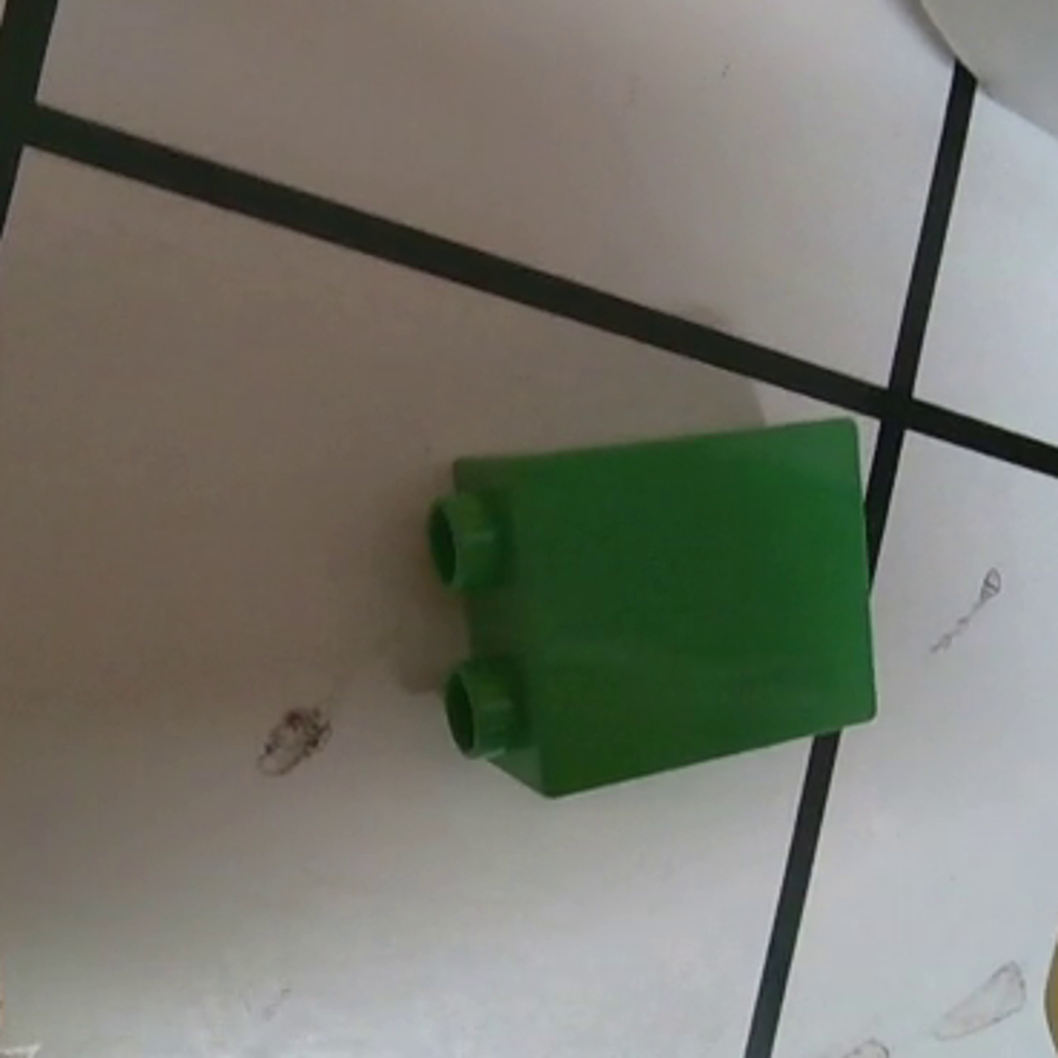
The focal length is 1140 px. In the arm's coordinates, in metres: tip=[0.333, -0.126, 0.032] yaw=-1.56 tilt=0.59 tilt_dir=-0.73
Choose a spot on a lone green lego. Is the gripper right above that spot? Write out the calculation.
Lone green lego: at (669, 600)
Spot straight below the gripper: (425, 866)
Offset right in the image ≈ 0.018 m
Offset up in the image ≈ 0.028 m
Image right, in the arm's axes = (cos(yaw), sin(yaw)) = (cos(-1.56), sin(-1.56)) = (0.011, -1.000)
Image up, in the arm's axes = (-sin(yaw), cos(yaw)) = (1.000, 0.011)
Move = offset right × image right + offset up × image up = 0.018 × (0.011, -1.000) + 0.028 × (1.000, 0.011) = (0.028, -0.018) m
Target = tip + move = (0.333, -0.126) + (0.028, -0.018) = (0.361, -0.144) m
Length of the move = √(0.028² + (-0.018)²) = 0.033 m
Lined up (within 0.02 m)? 0.033 ≥ 0.02, so no
